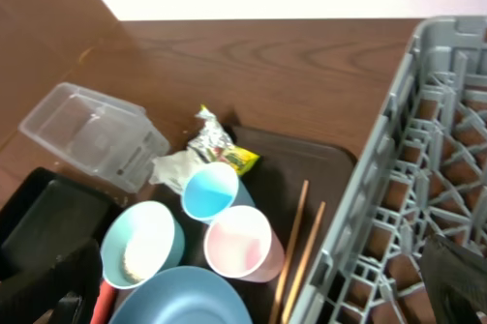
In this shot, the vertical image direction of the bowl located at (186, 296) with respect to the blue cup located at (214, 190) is down.
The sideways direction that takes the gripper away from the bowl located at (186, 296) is right.
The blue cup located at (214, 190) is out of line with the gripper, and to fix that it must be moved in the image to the right.
